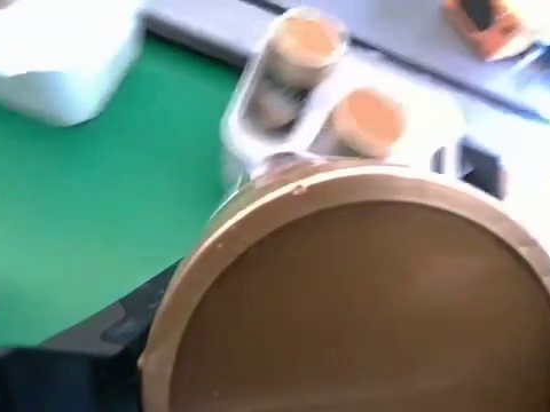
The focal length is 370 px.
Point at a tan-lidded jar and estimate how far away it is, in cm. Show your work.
Pixel: (309, 40)
Edges: (272, 33), (335, 65)
Size in the image = √((335 - 272)² + (65 - 33)²) = 71 px
Real size ≈ 5.5 cm
Depth = focal length × real size / size in the image = 370 × 5.5 / 71 = 28.7 cm
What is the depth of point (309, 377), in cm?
6.5
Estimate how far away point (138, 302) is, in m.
0.07
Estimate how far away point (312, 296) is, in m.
0.06
